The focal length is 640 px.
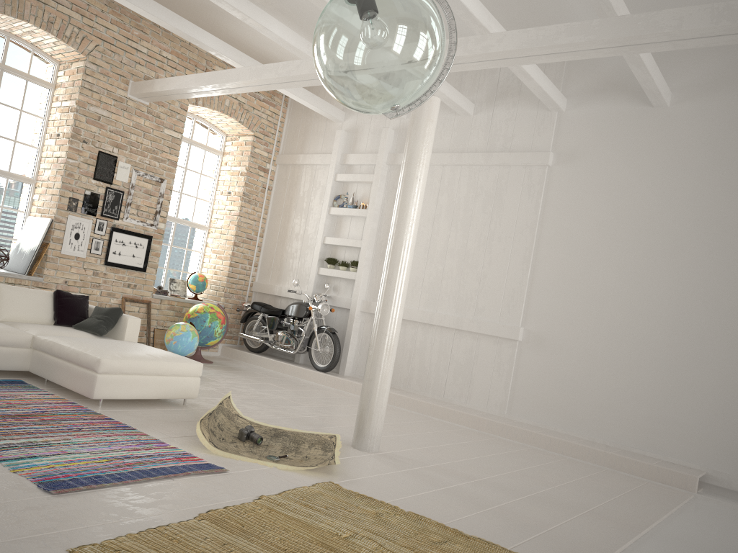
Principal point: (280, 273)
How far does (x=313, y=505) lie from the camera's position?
148 inches

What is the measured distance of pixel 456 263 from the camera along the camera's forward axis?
8.75 m

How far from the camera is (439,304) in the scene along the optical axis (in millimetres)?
8819

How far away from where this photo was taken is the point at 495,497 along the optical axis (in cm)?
472

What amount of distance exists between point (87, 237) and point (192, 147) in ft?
9.25

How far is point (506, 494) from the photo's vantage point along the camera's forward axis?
4865 millimetres

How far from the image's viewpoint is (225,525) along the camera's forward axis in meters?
3.19

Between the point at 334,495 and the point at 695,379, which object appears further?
the point at 695,379

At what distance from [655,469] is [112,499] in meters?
5.65

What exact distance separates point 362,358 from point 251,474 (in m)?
5.52

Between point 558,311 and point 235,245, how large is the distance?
5.07 m

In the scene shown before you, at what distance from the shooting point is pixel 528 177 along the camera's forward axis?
8.27 metres

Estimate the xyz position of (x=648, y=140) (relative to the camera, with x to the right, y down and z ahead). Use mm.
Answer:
(4266, -1535, 7438)

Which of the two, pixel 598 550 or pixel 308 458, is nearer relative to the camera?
pixel 598 550

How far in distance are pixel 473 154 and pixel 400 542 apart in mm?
6467

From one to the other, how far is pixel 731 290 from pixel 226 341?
6.95 m

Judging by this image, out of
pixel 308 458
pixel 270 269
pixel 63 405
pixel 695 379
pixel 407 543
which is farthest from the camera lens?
pixel 270 269

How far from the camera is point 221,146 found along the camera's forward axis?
1104 centimetres

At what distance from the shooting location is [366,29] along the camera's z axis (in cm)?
221

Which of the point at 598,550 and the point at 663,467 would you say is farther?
the point at 663,467

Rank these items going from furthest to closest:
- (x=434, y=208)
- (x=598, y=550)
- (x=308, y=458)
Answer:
(x=434, y=208) → (x=308, y=458) → (x=598, y=550)

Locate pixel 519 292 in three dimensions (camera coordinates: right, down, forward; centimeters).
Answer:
(303, 25, 813)

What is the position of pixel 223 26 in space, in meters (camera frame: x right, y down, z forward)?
(-0.81, -3.50, 9.10)
